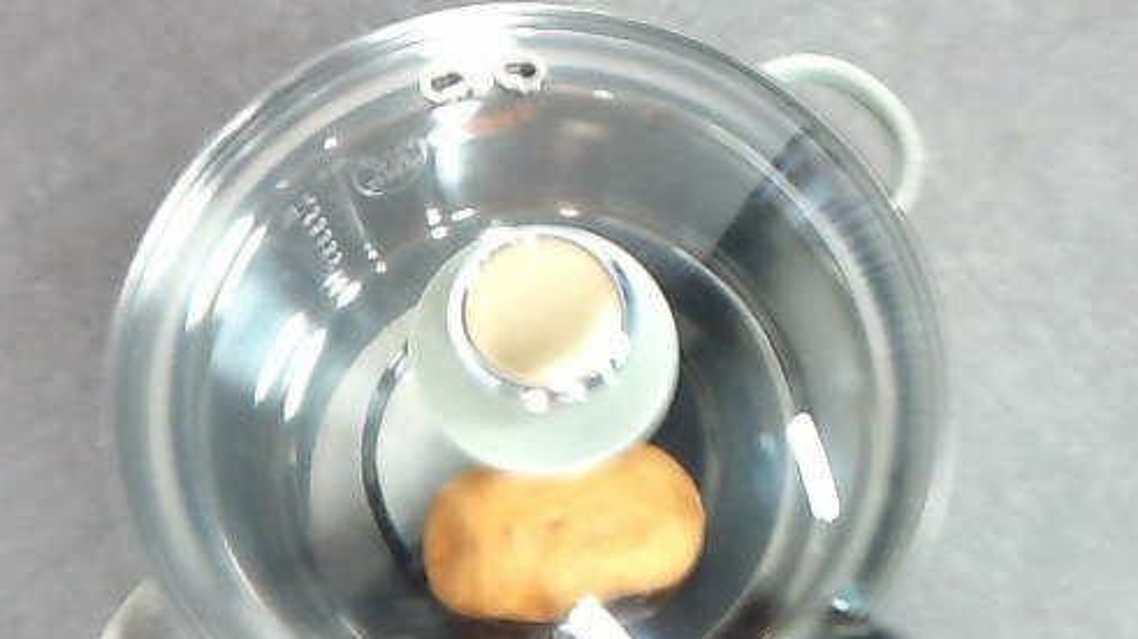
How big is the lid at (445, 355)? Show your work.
Actual size ≈ 24.2 cm
Edge pixels: (153, 221), (894, 561)
Apparent size = √((894 − 153)² + (561 − 221)²) = 815 px
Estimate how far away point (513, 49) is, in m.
0.32
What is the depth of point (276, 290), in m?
0.33
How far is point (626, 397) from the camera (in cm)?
26.5
